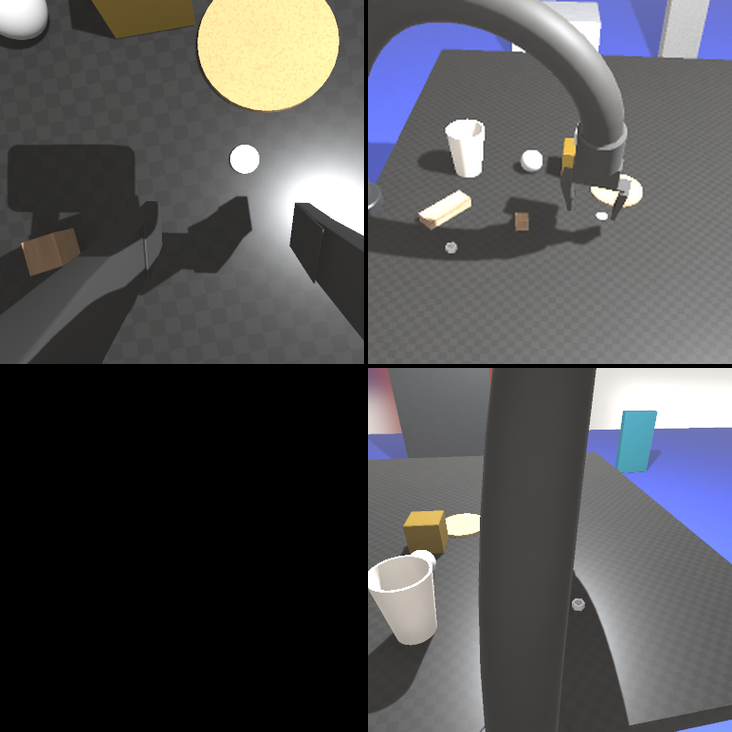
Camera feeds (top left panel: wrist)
Still short of the coin at <244, 159> after the jaws advance 3 in straight ahead? Return a boolean. -> false
In the image seen by the wrist camera, must the arm shift upward or downward to aim at the coin at <244, 159>? -> In the wrist camera image, pointing straight at the coin at <244, 159> requires the gripper to move up.
how far do the fingers have to go forward to get to the coaster at <268, 43>
In inches, please. -> In the gripper's forward direction, the gap from the tips to the coaster at <268, 43> measures 3.0 in.
How far in front of the tool tip does the block at <50, 251> sit along the gripper's pointing direction, ignoring sideways offset? In inches, please. -> The gripper's remaining advance to be level with the block at <50, 251> is 0.8 in.
Estimate how far the block at <50, 251> sits to the left or right of the gripper tips. In inches, please. -> The horizontal offset in the image from the tool tip to the block at <50, 251> is 4.2 in to the left.
